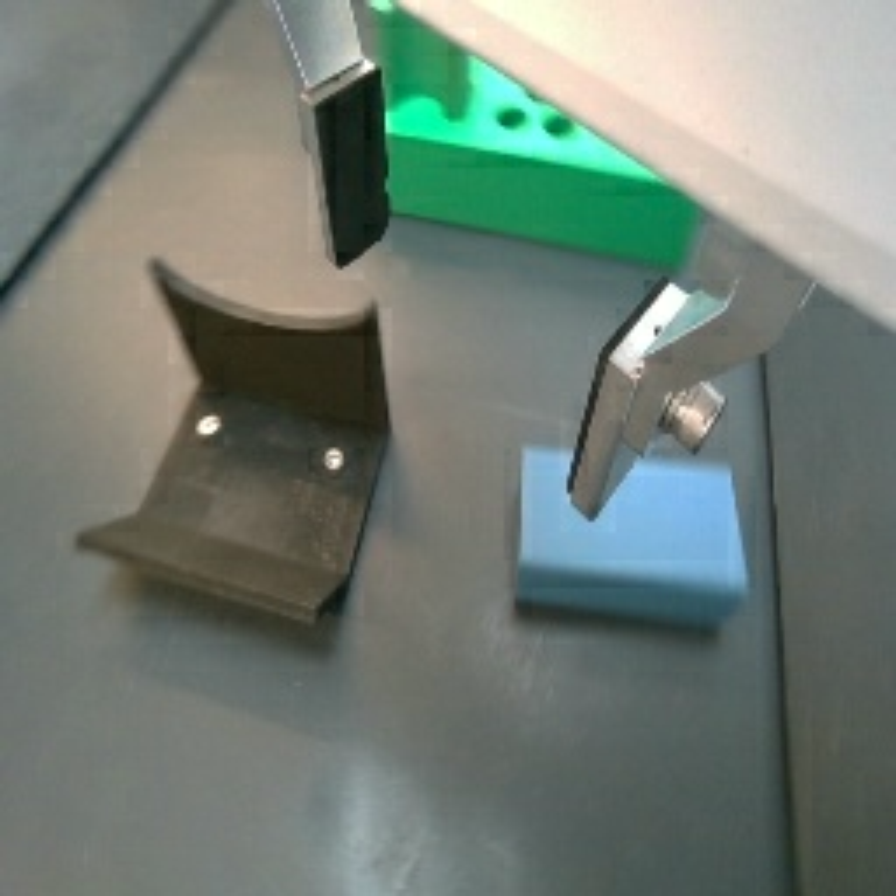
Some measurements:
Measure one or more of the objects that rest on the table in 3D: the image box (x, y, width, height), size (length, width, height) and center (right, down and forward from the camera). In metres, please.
1. black bracket: [77, 262, 311, 361]; [0.118, 0.104, 0.062]; [-0.101, 0.006, 0.270] m

